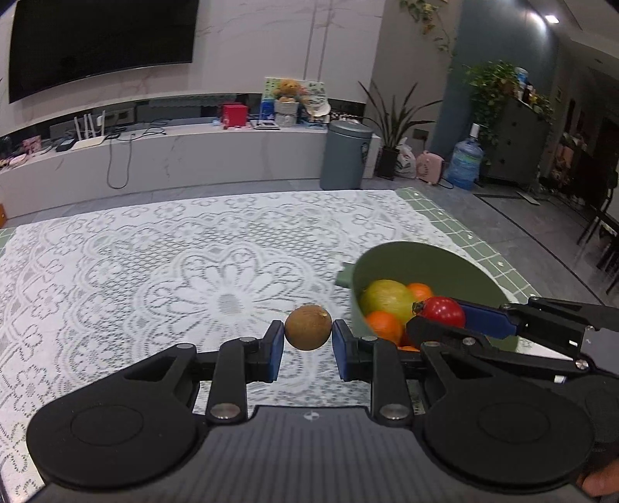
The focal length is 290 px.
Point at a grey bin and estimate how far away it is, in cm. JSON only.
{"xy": [348, 154], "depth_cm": 149.9}
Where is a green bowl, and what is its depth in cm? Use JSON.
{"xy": [452, 266], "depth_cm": 34.4}
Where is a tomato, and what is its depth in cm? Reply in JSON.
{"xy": [443, 311], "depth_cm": 16.1}
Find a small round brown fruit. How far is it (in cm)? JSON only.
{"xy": [308, 327], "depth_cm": 14.8}
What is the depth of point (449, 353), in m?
0.09
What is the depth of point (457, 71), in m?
1.84
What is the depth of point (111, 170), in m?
1.22
